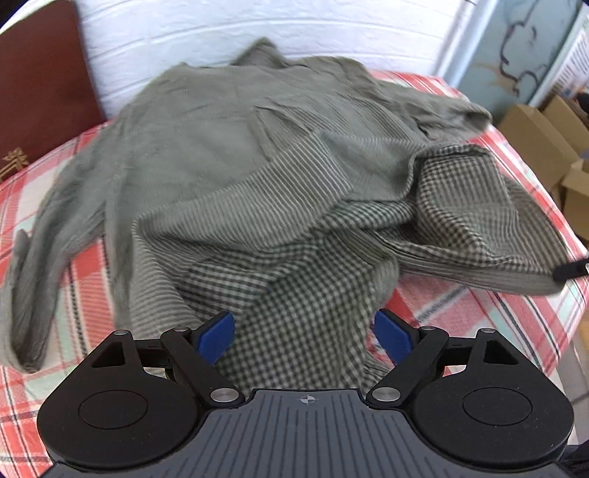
| the surface at (414, 113) z-depth | 34.8 centimeters |
| the surface at (474, 312) to the surface at (311, 405) depth separation | 16.8 centimeters |
| the surface at (119, 117) distance from lens | 26.6 centimeters |
| camera range to the surface at (266, 156) | 27.3 centimeters |
| lens-to-surface at (444, 64) distance | 50.0 centimeters |
| the surface at (493, 359) camera range | 7.3 centimeters |
| d(the surface at (119, 117), the surface at (474, 312)) | 46.6 centimeters |
| the surface at (493, 359) distance from the surface at (414, 113) | 37.7 centimeters |
